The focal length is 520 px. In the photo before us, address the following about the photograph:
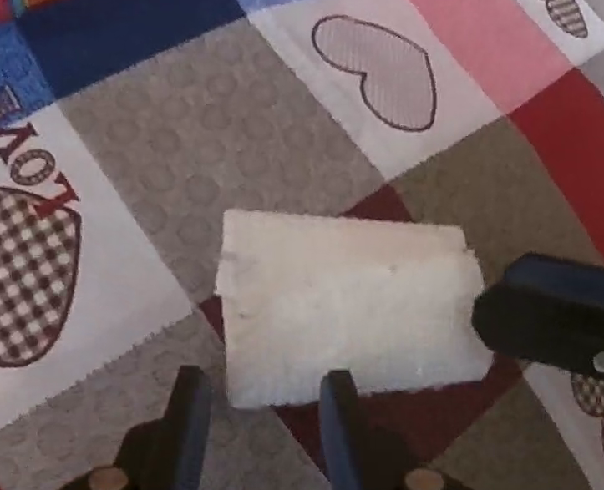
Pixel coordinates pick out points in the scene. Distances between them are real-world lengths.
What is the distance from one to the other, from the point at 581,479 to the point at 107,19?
24.2 centimetres

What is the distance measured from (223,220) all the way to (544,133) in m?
0.149

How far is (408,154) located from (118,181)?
99mm

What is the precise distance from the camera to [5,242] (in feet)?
0.419

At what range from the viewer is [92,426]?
0.396 feet

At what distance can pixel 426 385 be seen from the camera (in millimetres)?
146

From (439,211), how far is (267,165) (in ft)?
0.202

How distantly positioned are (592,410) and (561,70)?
0.163 m

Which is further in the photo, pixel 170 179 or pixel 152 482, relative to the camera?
pixel 170 179

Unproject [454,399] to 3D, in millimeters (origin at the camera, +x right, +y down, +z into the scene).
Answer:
(49, 49, 153)

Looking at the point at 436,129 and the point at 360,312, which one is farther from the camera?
the point at 436,129

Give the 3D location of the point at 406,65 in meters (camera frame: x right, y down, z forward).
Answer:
(0.042, -0.071, 0.191)

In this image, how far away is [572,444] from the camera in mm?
162

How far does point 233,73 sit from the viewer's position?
6.56 inches

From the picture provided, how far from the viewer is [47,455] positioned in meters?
0.115

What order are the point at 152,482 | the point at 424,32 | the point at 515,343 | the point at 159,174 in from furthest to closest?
the point at 424,32 → the point at 159,174 → the point at 515,343 → the point at 152,482

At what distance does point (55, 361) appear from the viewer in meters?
0.123

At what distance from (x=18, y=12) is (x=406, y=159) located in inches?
6.00

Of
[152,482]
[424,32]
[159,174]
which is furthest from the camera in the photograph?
[424,32]

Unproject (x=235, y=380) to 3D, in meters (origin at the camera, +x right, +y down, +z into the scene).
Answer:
(-0.017, 0.035, 0.129)

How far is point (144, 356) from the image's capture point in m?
0.131

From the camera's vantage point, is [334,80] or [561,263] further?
[334,80]

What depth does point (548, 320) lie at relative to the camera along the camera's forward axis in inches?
4.16
